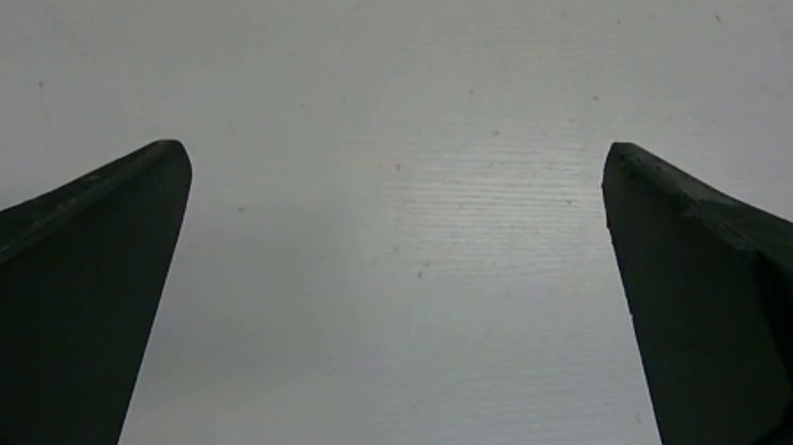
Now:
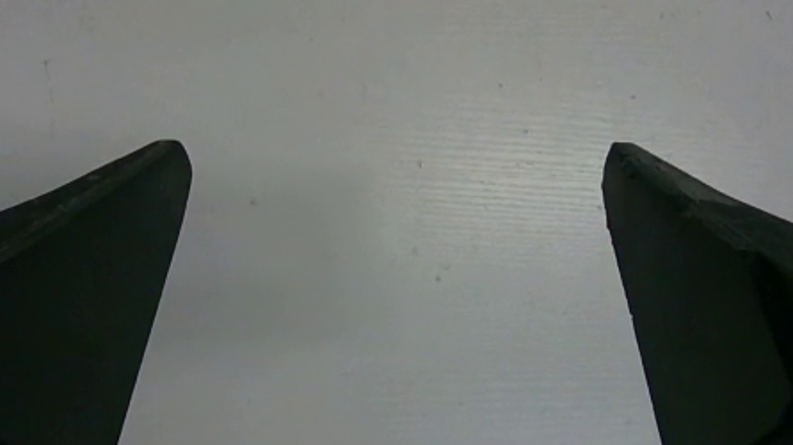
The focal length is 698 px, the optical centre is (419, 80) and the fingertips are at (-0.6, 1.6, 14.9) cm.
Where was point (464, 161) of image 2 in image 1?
[440, 163]
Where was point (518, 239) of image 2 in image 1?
[493, 235]
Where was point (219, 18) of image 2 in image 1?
[205, 38]
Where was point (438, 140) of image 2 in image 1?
[415, 144]
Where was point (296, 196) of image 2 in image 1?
[282, 204]
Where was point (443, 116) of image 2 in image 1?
[419, 122]
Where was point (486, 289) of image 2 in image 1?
[465, 283]
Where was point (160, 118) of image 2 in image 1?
[152, 133]
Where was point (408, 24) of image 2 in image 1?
[382, 37]
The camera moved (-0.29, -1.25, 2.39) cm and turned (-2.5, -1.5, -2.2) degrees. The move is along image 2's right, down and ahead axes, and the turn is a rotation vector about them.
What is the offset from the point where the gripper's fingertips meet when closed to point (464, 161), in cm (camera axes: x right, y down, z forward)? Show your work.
Match in image 1: (440, 163)
Lens distortion: small
Corrected for the turn = (440, 163) rotated by (2.5, 1.5, 2.2) degrees = (456, 133)
Parallax in y = 133 − 161 = -28 px
Pixels from centre = 133 − 80 = 53 px
Depth = (focal length × move down − pixels from centre × move ahead) ÷ parallax = (698 × (-1.25) − 53 × 2.39) ÷ (-28) = (-872.5 − 126.67) ÷ (-28) = -999.17 ÷ (-28) = 35.7 cm
Right of the camera = (x − centre x) × depth ÷ focal length = (464 − 419) × 35.7 ÷ 698 = 2.3 cm
Down from the camera = (y − centre y) × depth ÷ focal length = (161 − 80) × 35.7 ÷ 698 = 4.1 cm
Offset = (right, down, depth) − fingertips = (2.3, 4.1, 35.7) − (-0.6, 1.6, 14.9) = (2.9, 2.5, 20.8) cm
Between the fingers? no
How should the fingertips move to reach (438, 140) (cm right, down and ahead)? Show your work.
Match in image 1: (415, 144)
Lens distortion: small
Corrected for the turn = (415, 144) rotated by (2.5, 1.5, 2.2) degrees = (431, 114)
Parallax in y = 114 − 140 = -26 px
Pixels from centre = 114 − 80 = 34 px
Depth = (focal length × move down − pixels from centre × move ahead) ÷ parallax = (698 × (-1.25) − 34 × 2.39) ÷ (-26) = (-872.5 − 81.26) ÷ (-26) = -953.76 ÷ (-26) = 36.7 cm
Right of the camera = (x − centre x) × depth ÷ focal length = (438 − 419) × 36.7 ÷ 698 = 1.0 cm
Down from the camera = (y − centre y) × depth ÷ focal length = (140 − 80) × 36.7 ÷ 698 = 3.2 cm
Offset = (right, down, depth) − fingertips = (1.0, 3.2, 36.7) − (-0.6, 1.6, 14.9) = (1.6, 1.6, 21.8) cm
Between the fingers? no
